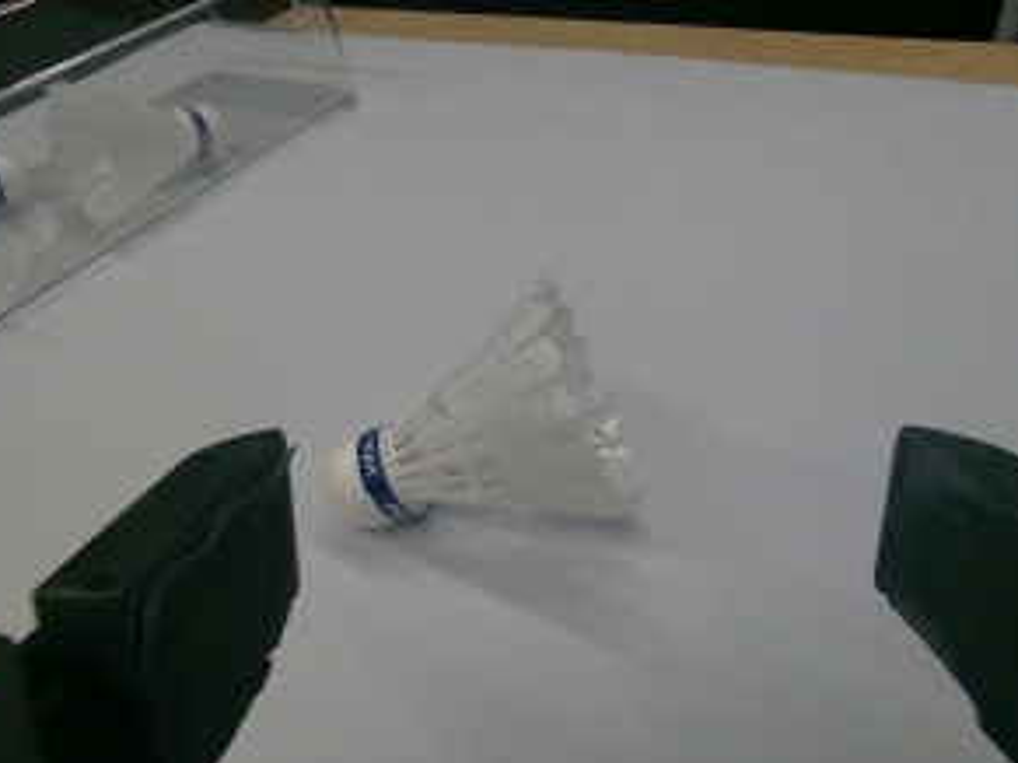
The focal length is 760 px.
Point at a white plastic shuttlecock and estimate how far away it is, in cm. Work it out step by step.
Pixel: (124, 145)
Opposite edges: (49, 147), (187, 170)
Size in pixels = √((187 - 49)² + (170 - 147)²) = 140 px
Actual size ≈ 6.5 cm
Depth = focal length · actual size / size in pixels = 760 · 6.5 / 140 = 35.3 cm
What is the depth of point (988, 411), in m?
0.21
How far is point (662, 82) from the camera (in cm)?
39.4
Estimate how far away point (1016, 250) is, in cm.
25.6
